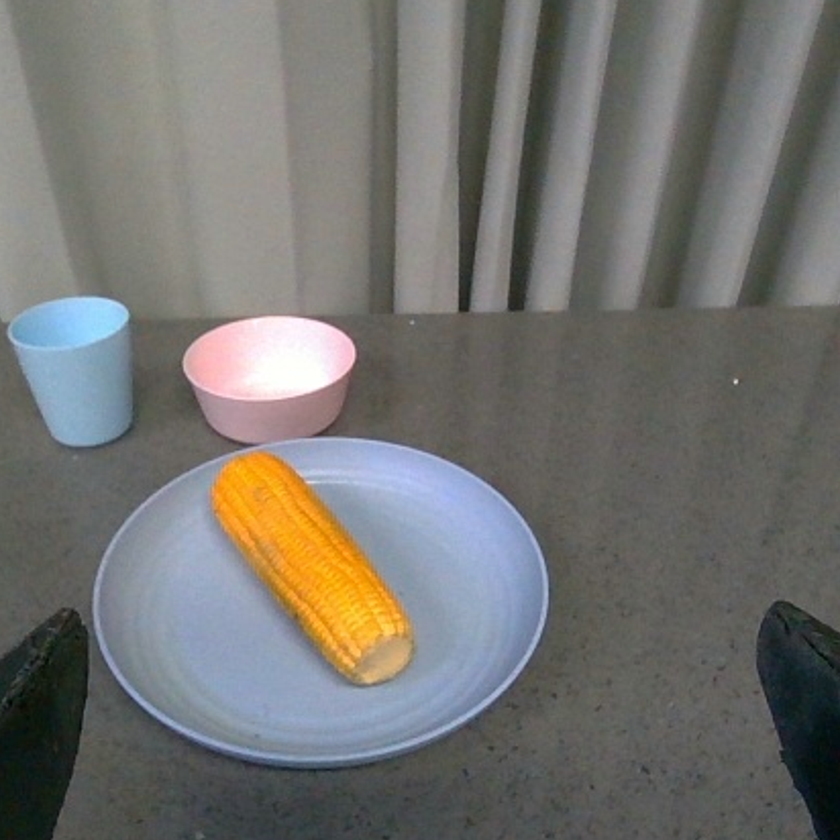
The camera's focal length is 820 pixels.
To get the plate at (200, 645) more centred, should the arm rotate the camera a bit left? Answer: yes
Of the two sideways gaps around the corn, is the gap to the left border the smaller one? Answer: yes
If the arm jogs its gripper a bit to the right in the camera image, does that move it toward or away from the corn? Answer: away from
